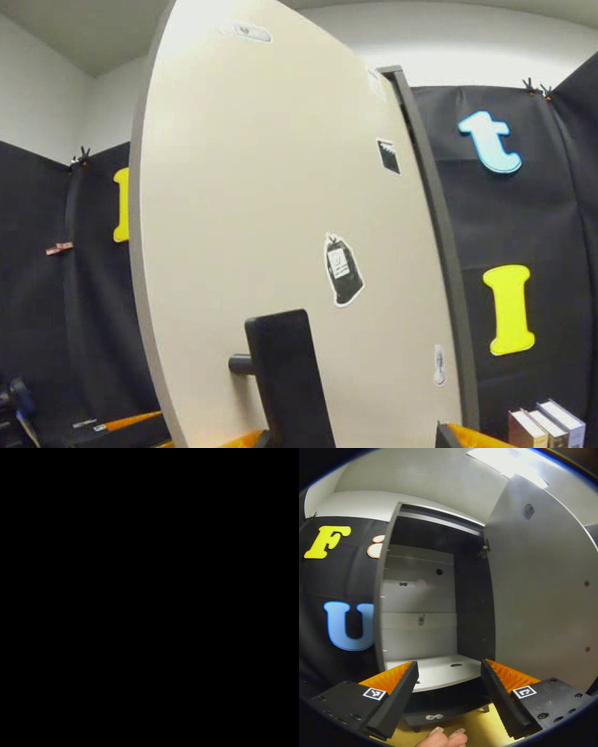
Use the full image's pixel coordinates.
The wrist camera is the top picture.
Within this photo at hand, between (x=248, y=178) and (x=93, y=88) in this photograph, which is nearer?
(x=248, y=178)

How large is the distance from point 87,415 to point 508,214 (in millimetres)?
1712

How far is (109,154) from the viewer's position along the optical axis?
1.33 m

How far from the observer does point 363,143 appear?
330mm

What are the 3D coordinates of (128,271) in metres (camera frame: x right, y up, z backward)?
(-0.600, -0.163, -1.076)

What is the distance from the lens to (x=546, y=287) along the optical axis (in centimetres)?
88.6

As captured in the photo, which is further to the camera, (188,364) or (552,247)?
(552,247)

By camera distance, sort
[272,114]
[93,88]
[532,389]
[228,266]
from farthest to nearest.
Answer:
[93,88] > [532,389] > [272,114] > [228,266]

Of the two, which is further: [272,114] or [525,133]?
[525,133]

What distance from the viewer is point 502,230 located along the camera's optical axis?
98.6 centimetres

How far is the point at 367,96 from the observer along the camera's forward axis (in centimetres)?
38.6

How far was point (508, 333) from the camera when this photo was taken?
2.881 feet

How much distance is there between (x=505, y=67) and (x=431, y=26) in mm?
460

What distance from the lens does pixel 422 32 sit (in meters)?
1.42

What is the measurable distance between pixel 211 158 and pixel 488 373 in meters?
1.09

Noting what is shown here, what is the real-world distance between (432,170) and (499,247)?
71.8 cm

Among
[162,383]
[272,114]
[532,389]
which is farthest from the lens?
[532,389]

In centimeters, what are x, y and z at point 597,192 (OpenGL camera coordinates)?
(99.8, 18.7, -84.0)

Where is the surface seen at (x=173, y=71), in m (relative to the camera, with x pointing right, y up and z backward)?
(-0.072, 0.100, -0.166)

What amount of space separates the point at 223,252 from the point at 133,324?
105.5cm

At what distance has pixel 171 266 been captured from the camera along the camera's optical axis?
13.6 centimetres

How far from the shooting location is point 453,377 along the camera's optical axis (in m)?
0.35

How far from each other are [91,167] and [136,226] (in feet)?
4.94
